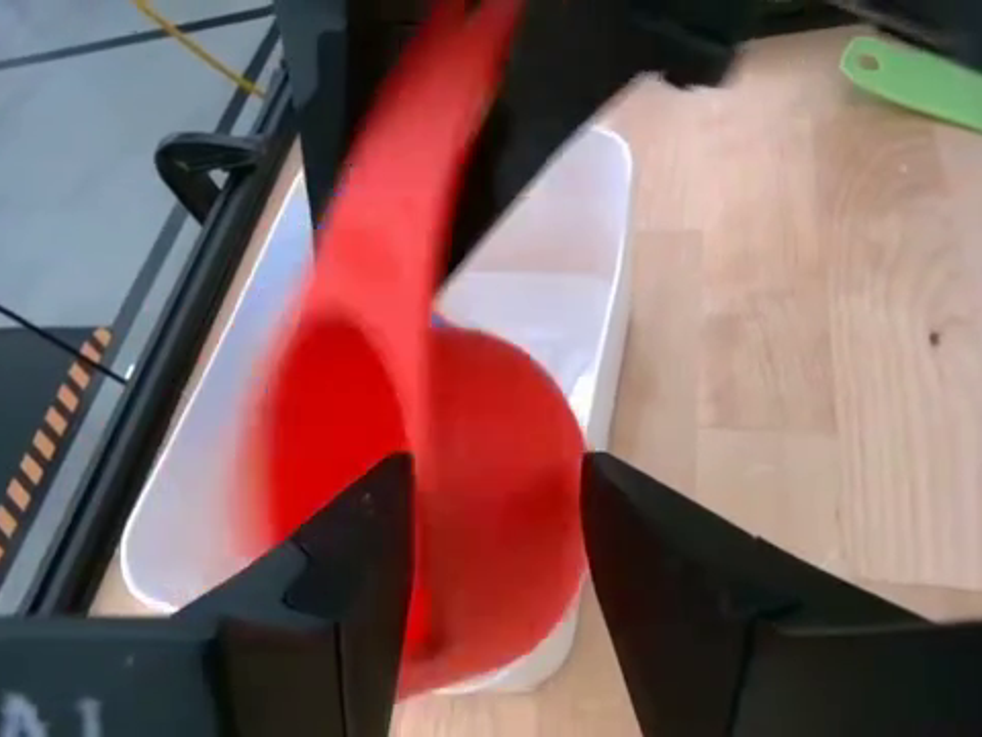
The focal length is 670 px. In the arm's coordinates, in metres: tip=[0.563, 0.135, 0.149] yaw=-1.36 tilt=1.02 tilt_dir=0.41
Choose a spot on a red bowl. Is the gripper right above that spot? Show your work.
Red bowl: pixel (481, 492)
Spot straight below the gripper: (498, 491)
Error right in the picture ≈ -0.001 m
Error up in the picture ≈ -0.004 m
Picture right, in the arm's axes = (cos(yaw), sin(yaw)) = (cos(-1.36), sin(-1.36)) = (0.209, -0.978)
Picture up, in the arm's axes = (-sin(yaw), cos(yaw)) = (0.978, 0.209)
Move = error right × picture right + error up × picture up = -0.001 × (0.209, -0.978) + (-0.004) × (0.978, 0.209) = (-0.004, 0.000) m
New position = tip + move = (0.563, 0.135) + (-0.004, 0.000) = (0.559, 0.135) m
Distance to move = √((-0.004)² + 0.000²) = 0.004 m
Lined up (within 0.02 m)? 0.004 < 0.02, so yes
